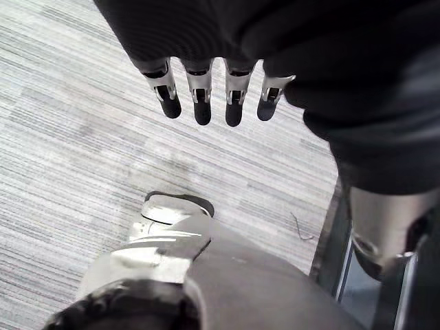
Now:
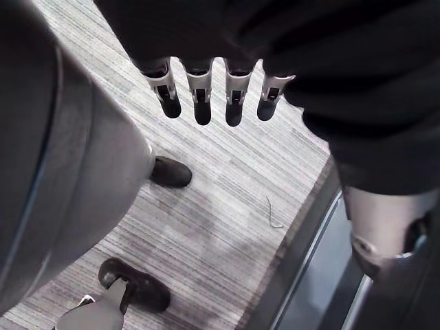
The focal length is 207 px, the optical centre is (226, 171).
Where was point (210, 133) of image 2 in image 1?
[223, 163]
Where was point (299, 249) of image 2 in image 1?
[334, 256]
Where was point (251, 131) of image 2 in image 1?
[261, 152]
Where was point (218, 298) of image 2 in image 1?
hidden
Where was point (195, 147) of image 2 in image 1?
[213, 179]
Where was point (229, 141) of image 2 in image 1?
[242, 166]
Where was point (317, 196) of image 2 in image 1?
[340, 200]
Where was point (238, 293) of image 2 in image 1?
hidden
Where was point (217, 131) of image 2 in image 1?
[229, 159]
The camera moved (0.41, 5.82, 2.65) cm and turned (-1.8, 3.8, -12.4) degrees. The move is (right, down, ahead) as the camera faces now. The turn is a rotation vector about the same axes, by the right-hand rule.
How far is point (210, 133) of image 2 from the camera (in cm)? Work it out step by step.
Match in image 1: (223, 163)
Lens distortion: small
With the camera's turn undone = (223, 163) rotated by (1.8, -3.8, 12.4) degrees = (212, 155)
Disparity in y = 155 - 133 = 22 px
Pixels from centre = 155 - 171 = -16 px
Depth = (focal length × move down - pixels from centre × move ahead) / disparity = (207 × 5.82 - (-16) × 2.65) / 22 = (1204.74 - (-42.4)) / 22 = 1247.14 / 22 = 56.7 cm
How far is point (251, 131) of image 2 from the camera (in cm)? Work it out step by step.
Match in image 1: (261, 152)
Lens distortion: small
With the camera's turn undone = (261, 152) rotated by (1.8, -3.8, 12.4) degrees = (251, 152)
Disparity in y = 152 - 131 = 21 px
Pixels from centre = 152 - 171 = -19 px
Depth = (focal length × move down - pixels from centre × move ahead) / disparity = (207 × 5.82 - (-19) × 2.65) / 21 = (1204.74 - (-50.35)) / 21 = 1255.09 / 21 = 59.8 cm
